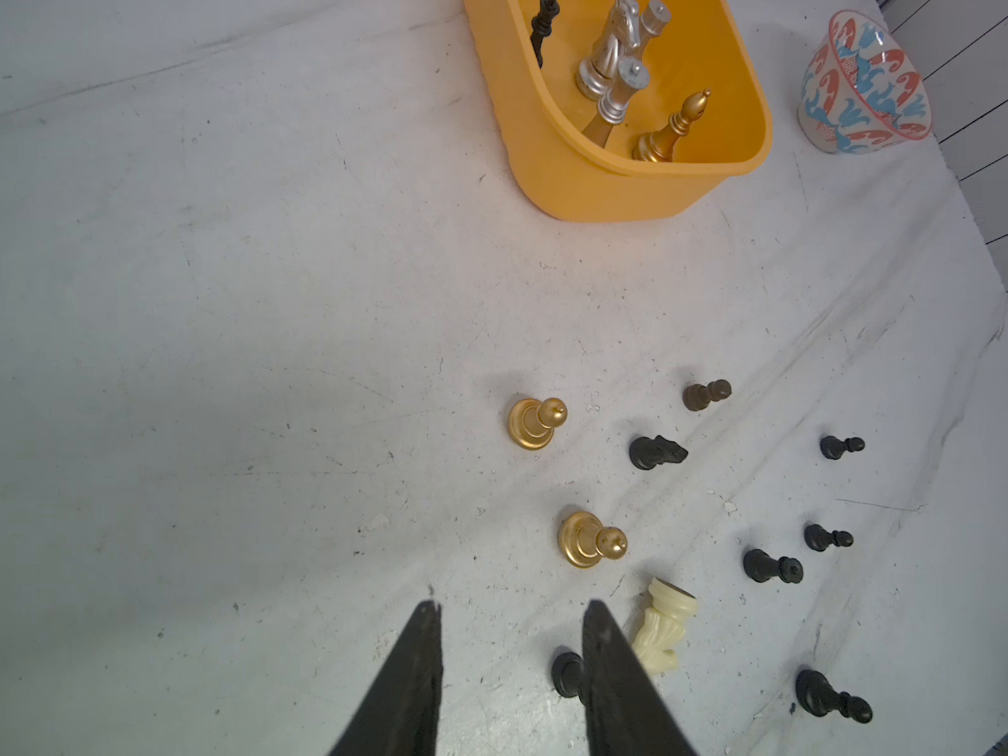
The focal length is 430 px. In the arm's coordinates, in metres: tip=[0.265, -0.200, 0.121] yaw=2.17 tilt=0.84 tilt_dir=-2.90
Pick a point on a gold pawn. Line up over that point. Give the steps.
Gold pawn: at (588, 541)
Going straight down, the gripper lands at: (414, 570)
Gap right in the image ≈ 0.079 m
Gap up in the image ≈ 0.011 m
Image right, in the arm's axes = (cos(yaw), sin(yaw)) = (cos(2.17), sin(2.17)) = (-0.564, 0.826)
Image up, in the arm's axes = (-sin(yaw), cos(yaw)) = (-0.826, -0.564)
Move = gap right · image right + gap up · image up = 0.079 · (-0.564, 0.826) + 0.011 · (-0.826, -0.564) = (-0.054, 0.059) m
Target = tip + move = (0.265, -0.200) + (-0.054, 0.059) = (0.211, -0.141) m
Length of the move = √((-0.054)² + 0.059²) = 0.080 m
Lined up already (within 0.02 m)? 0.080 ≥ 0.02, so no
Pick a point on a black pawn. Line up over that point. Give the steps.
Black pawn: at (820, 699)
Going straight down, the gripper lands at: (414, 570)
Gap right in the image ≈ 0.223 m
Gap up in the image ≈ -0.067 m
Image right, in the arm's axes = (cos(yaw), sin(yaw)) = (cos(2.17), sin(2.17)) = (-0.564, 0.826)
Image up, in the arm's axes = (-sin(yaw), cos(yaw)) = (-0.826, -0.564)
Move = gap right · image right + gap up · image up = 0.223 · (-0.564, 0.826) + (-0.067) · (-0.826, -0.564) = (-0.070, 0.222) m
Target = tip + move = (0.265, -0.200) + (-0.070, 0.222) = (0.195, 0.022) m
Length of the move = √((-0.070)² + 0.222²) = 0.233 m
Lined up already (within 0.02 m)? 0.233 ≥ 0.02, so no
